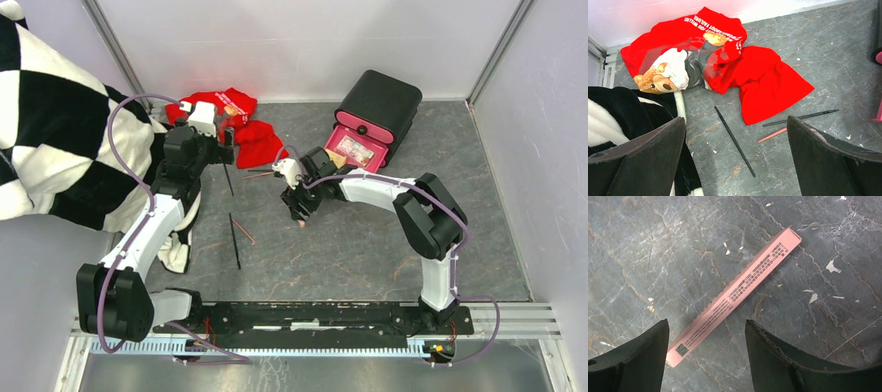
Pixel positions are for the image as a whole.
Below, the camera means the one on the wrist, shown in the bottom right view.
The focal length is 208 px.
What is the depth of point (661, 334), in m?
0.122
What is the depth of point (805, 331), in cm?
16.0
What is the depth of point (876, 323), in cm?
15.1
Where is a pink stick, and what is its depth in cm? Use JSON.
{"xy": [734, 295], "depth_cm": 14.2}
